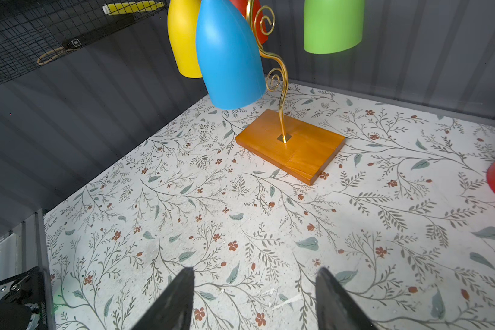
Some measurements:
Please give the three-axis offset from the jaws to the gold stem. In inches, please. Round it. Use signs: + is right and up and forward.
0, 5, 11
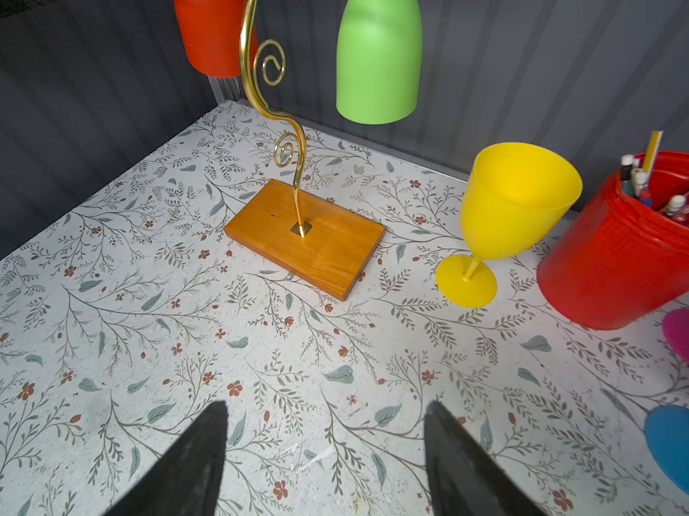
Please give the three-axis offset from the jaws to the gold stem located at (x=247, y=65). In inches, please. Round it. Count right and up and forward as positive.
-2, 4, 9
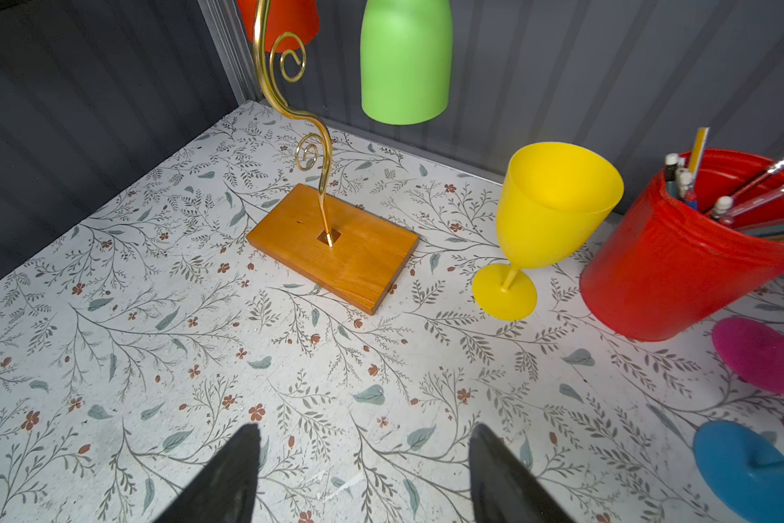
Please give the three-axis offset from the jaws to the gold stem located at (x=262, y=69). In inches, please. Round it. Positive means right and up and forward.
-3, 4, 9
